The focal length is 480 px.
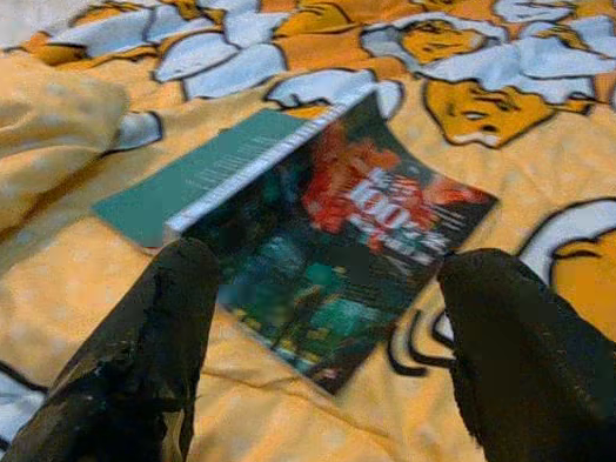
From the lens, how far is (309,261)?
30.3 cm

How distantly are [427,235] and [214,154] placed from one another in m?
0.190

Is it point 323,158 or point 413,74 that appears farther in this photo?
point 413,74

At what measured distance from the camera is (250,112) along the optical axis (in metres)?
0.463

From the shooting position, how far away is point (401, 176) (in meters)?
0.362

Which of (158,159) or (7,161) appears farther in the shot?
(158,159)

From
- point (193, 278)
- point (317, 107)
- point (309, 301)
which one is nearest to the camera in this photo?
point (193, 278)

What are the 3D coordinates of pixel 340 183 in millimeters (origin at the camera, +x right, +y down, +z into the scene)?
(22, -33, 341)

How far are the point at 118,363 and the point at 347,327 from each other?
0.219 metres

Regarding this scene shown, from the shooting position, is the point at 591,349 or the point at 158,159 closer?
the point at 591,349

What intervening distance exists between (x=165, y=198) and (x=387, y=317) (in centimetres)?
18.9

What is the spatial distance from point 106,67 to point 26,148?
0.252m

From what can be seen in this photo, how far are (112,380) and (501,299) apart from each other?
0.061 metres

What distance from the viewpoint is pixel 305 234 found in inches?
12.36

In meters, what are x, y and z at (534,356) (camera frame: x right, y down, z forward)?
(0.032, 0.018, 0.070)

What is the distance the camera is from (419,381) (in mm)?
250

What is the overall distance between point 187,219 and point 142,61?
37.0 cm

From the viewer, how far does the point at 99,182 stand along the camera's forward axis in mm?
372

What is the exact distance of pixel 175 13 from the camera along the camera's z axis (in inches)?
25.78

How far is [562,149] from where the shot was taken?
39.8 cm

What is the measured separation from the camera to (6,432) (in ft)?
0.856

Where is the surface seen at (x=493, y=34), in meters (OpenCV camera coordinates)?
(0.228, -0.243, 0.601)

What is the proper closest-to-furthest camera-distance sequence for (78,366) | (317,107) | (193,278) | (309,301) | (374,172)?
(78,366)
(193,278)
(309,301)
(374,172)
(317,107)
